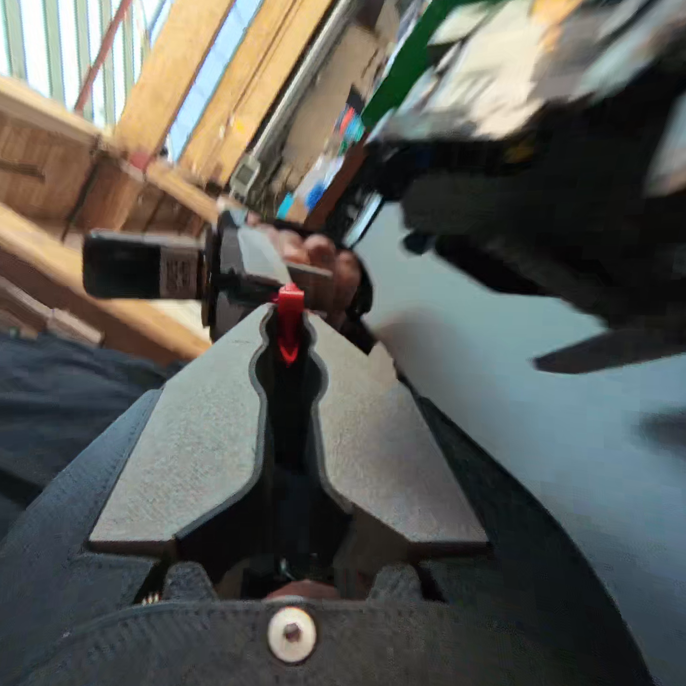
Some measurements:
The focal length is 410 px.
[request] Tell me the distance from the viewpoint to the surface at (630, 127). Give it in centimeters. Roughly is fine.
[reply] 7
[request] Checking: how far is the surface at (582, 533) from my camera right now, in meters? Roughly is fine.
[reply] 0.10
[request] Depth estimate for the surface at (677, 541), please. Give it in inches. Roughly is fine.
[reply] 3
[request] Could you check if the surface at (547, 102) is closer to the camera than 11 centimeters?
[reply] Yes.
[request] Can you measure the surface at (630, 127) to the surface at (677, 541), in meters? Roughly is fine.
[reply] 0.08
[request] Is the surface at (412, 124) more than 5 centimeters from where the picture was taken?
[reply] Yes.
